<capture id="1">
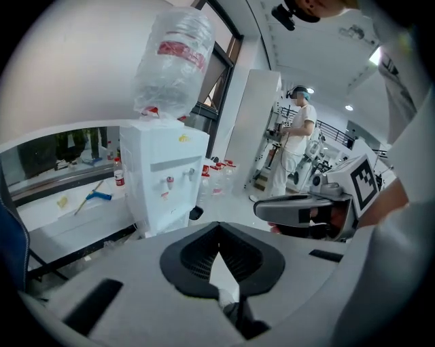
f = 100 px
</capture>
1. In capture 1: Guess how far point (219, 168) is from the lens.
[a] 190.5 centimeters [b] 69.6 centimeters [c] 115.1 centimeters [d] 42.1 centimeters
[c] 115.1 centimeters
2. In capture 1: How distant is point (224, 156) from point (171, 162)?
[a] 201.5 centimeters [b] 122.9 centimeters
[b] 122.9 centimeters
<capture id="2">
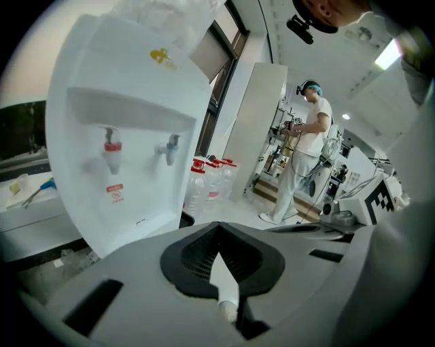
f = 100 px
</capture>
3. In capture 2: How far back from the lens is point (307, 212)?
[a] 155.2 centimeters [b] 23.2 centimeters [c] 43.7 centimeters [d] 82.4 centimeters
[a] 155.2 centimeters
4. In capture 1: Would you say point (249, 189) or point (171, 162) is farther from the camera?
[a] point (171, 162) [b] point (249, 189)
[b] point (249, 189)
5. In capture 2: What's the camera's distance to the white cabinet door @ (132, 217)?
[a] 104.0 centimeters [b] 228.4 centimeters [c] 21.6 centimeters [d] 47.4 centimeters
[c] 21.6 centimeters
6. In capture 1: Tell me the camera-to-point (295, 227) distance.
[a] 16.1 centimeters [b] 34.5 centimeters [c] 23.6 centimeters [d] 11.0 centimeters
[d] 11.0 centimeters
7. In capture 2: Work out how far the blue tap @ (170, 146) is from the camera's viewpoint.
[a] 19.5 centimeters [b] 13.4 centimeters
[a] 19.5 centimeters
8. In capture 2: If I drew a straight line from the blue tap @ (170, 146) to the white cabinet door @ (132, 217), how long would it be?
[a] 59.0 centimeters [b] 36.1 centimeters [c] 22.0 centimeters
[c] 22.0 centimeters
